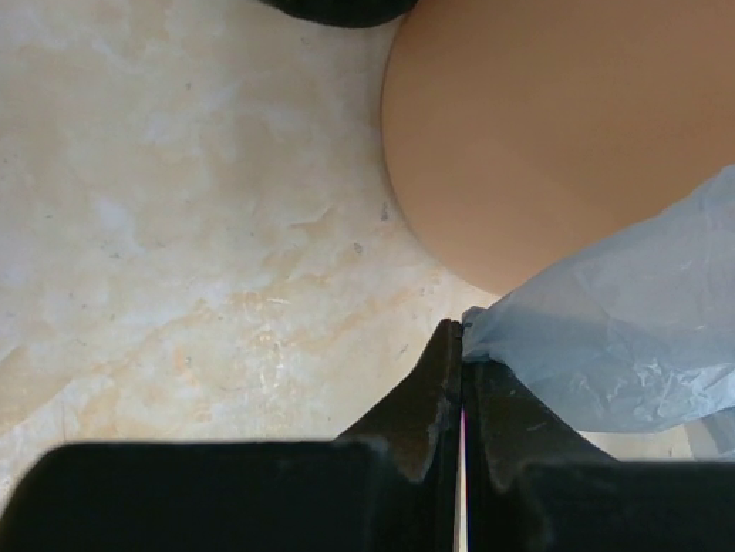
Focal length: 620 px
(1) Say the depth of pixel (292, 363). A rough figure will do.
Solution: About 33 cm from the camera.
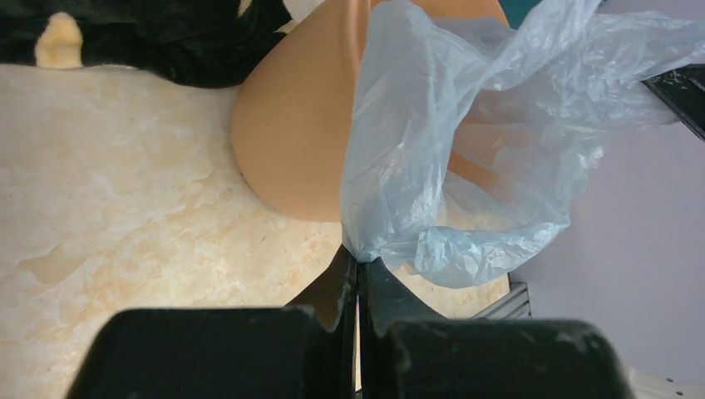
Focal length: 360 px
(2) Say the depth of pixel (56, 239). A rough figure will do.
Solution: About 30 cm from the camera.
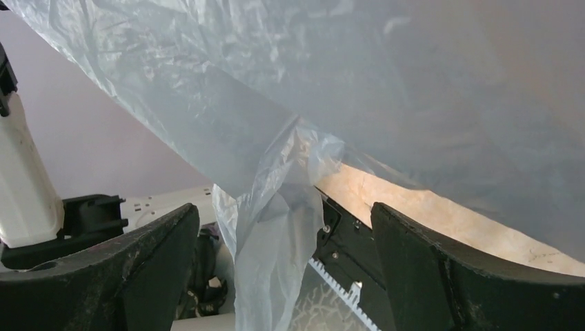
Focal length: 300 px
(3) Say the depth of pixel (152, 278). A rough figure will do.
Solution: About 10 cm from the camera.
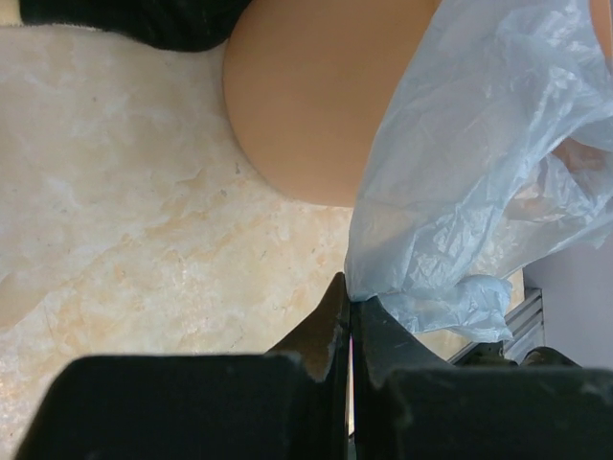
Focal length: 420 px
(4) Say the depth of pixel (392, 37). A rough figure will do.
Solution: About 22 cm from the camera.
